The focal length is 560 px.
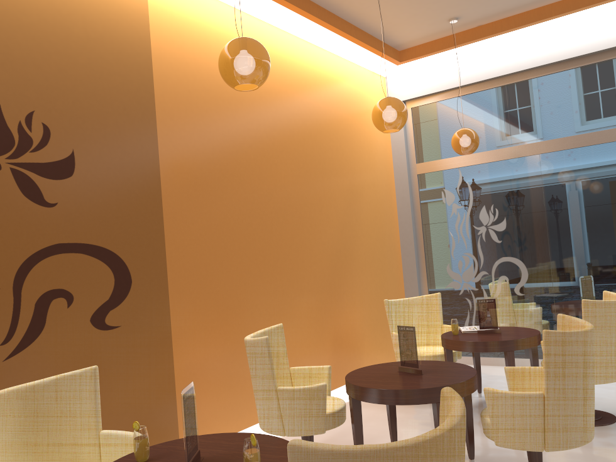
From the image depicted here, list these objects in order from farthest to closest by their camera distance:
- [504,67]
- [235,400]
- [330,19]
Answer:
1. [504,67]
2. [330,19]
3. [235,400]

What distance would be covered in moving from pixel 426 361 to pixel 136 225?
92.1 inches

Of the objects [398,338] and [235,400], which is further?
[235,400]

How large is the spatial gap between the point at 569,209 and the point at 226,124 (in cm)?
403

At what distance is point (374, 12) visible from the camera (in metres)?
5.83

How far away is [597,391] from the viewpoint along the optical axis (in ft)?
17.6

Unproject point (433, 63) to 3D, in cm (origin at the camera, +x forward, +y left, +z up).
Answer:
(722, -162, 216)

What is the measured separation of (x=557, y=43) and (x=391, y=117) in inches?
122

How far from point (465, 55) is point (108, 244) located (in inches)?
202

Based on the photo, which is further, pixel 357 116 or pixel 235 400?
pixel 357 116

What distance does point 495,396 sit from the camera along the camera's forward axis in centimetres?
315

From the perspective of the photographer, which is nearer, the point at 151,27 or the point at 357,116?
the point at 151,27

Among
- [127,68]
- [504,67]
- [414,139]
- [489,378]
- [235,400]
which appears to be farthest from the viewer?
[414,139]

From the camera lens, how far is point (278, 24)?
5.62 metres

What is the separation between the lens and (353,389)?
3.57m

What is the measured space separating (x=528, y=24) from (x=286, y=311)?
4.07 meters

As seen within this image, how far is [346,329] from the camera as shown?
621cm

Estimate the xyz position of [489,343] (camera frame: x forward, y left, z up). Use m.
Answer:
(4.73, -1.54, -0.95)

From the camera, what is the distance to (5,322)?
3222 millimetres

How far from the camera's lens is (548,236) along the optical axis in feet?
21.4

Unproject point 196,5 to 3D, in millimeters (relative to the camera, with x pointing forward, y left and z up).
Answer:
(4762, 953, 1922)

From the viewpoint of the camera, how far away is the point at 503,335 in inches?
195

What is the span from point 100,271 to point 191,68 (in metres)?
1.90
